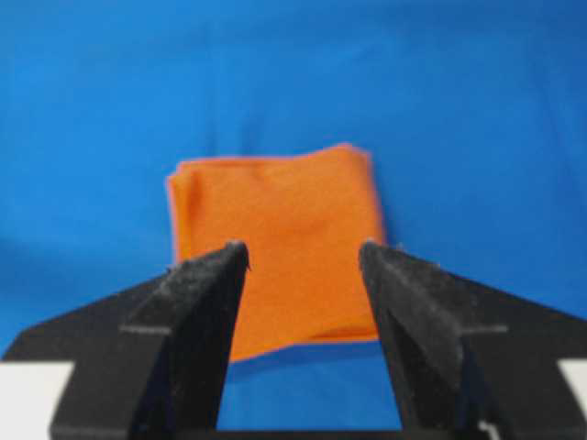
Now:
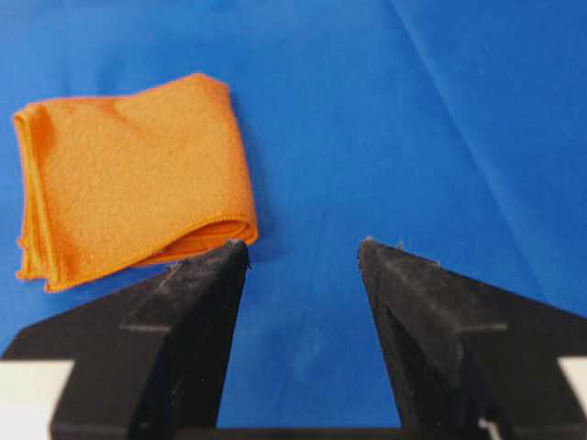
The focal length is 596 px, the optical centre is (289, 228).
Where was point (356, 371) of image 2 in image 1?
out of view
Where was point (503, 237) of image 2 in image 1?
out of view
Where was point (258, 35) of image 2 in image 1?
[400, 97]
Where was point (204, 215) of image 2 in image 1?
[345, 314]
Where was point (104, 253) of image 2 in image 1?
[248, 334]
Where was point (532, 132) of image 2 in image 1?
out of view
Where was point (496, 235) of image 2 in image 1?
out of view
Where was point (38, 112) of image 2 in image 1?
[191, 177]
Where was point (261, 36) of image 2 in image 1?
[403, 98]
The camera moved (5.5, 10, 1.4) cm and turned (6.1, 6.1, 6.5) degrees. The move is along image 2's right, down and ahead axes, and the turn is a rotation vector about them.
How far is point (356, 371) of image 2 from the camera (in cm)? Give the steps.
Match in image 1: out of view, so can't triangulate
Depth by eye ≈ 33.0 cm
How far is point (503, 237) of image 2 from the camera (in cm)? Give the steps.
Match in image 1: out of view, so can't triangulate
Depth by eye ≈ 37.8 cm
